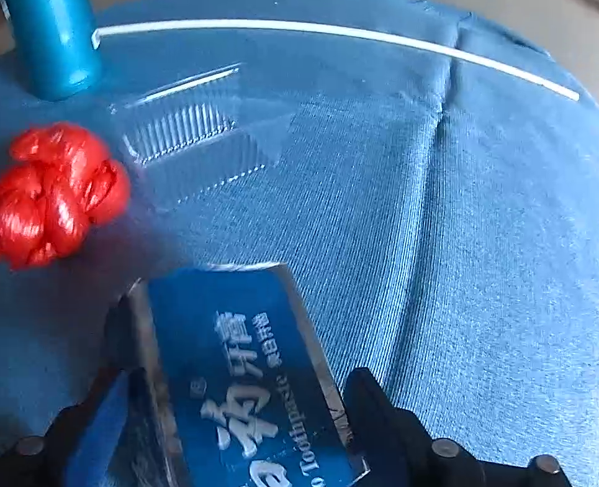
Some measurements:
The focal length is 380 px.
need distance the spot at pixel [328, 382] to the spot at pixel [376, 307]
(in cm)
It's about 6.7 cm.
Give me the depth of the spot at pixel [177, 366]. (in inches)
Estimated at 3.8 in.
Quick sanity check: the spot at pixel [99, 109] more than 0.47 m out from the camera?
No.
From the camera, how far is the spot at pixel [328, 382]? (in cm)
It's roughly 10.4 cm from the lens.
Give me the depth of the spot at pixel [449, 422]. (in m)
About 0.139 m from the camera.
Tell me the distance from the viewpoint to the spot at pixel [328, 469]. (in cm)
It's roughly 8.9 cm from the lens.
